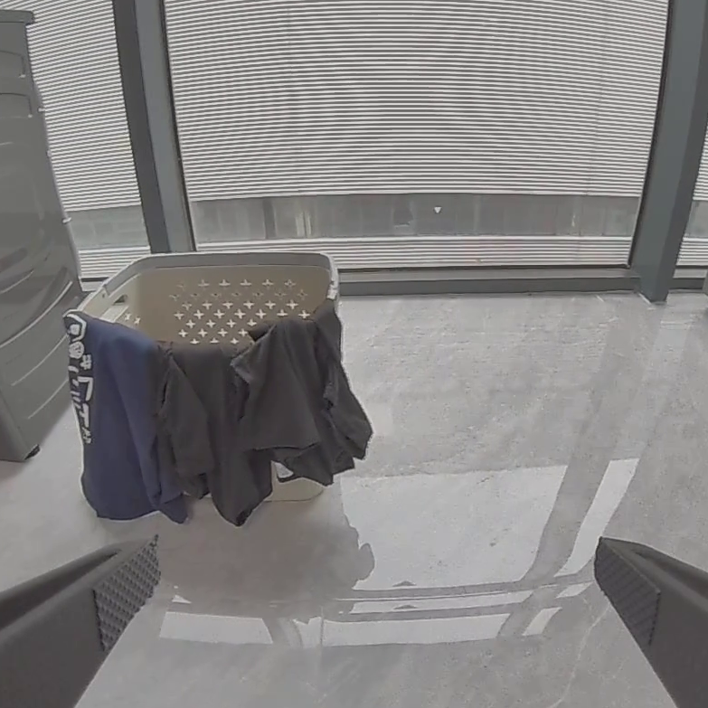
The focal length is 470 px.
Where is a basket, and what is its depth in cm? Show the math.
Pixel: (210, 296)
Edge pixels: (81, 304), (336, 295)
Apparent size = sqrt((336 - 81)^2 + (304 - 295)^2) = 255 px
True size ≈ 41.2 cm
Depth = focal length * true size / apparent size = 470 * 41.2 / 255 = 75.9 cm
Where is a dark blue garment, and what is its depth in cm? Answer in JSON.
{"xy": [113, 359], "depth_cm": 56.9}
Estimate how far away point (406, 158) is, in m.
1.309
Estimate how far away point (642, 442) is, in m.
0.838
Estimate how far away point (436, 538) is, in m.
0.689
